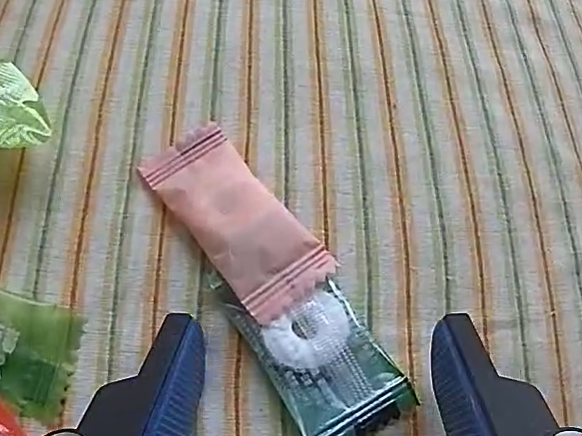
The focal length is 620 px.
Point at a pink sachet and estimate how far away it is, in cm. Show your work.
Location: (238, 221)
Edge pixels: (201, 248), (271, 192)
Apparent span = √((271 - 201)² + (248 - 192)²) = 90 px
Physical span ≈ 2.0 cm
Depth = focal length × physical span / apparent span = 620 × 2.0 / 90 = 13.8 cm
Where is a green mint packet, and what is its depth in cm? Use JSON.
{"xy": [10, 343], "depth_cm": 11.1}
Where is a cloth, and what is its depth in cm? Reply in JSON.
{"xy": [437, 59], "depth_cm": 17.5}
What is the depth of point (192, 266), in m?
0.13
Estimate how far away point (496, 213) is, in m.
0.15
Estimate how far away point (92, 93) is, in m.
0.15
